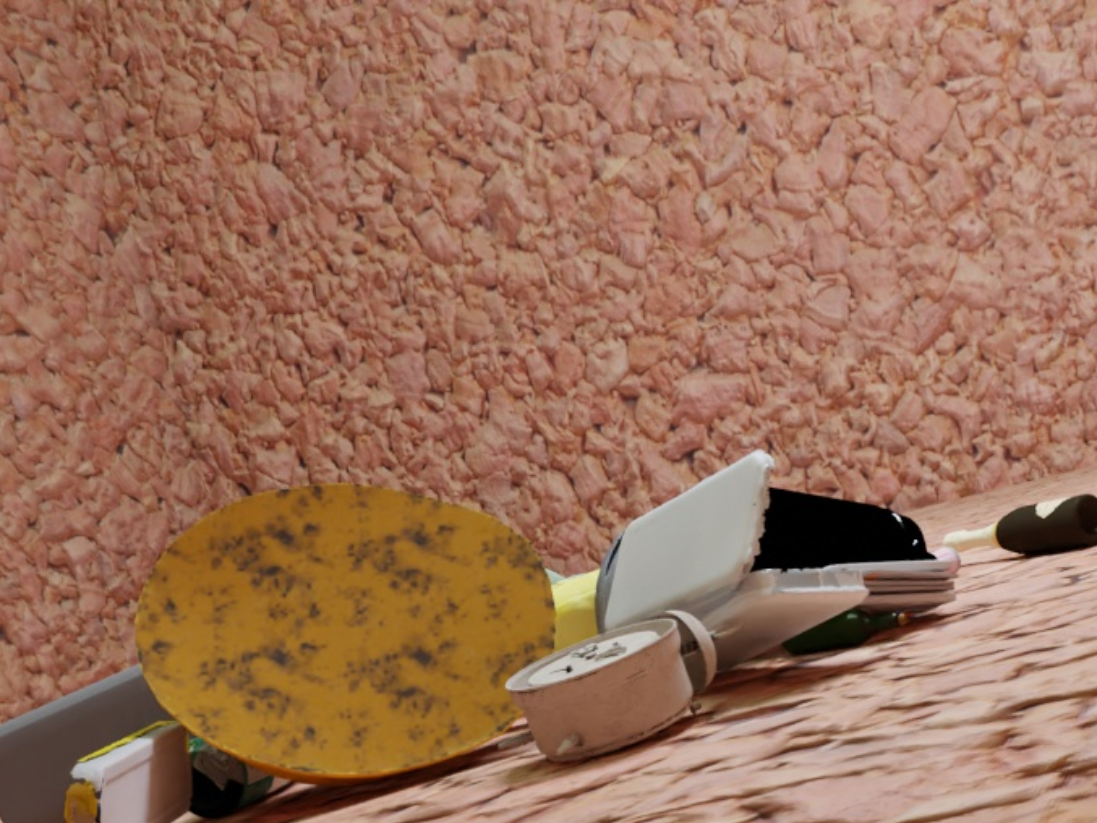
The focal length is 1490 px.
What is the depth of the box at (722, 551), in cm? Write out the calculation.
Endpoints: (598, 629), (867, 594)
Real span ~ 18.0 cm
Span in the image = sqrt((867 - 598)**2 + (629 - 594)**2) = 271 px
Depth = focal length * real span / span in the image = 1490 * 18.0 / 271 = 99.0 cm
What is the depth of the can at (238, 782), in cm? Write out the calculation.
Endpoints: (191, 781), (277, 782)
Real span ~ 5.9 cm
Span in the image = sqrt((277 - 191)**2 + (782 - 781)**2) = 86 px
Depth = focal length * real span / span in the image = 1490 * 5.9 / 86 = 102.2 cm
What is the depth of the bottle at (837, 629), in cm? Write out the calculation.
Endpoints: (782, 646), (906, 621)
Real span ~ 8.7 cm
Span in the image = sqrt((906 - 782)**2 + (646 - 621)**2) = 126 px
Depth = focal length * real span / span in the image = 1490 * 8.7 / 126 = 102.9 cm
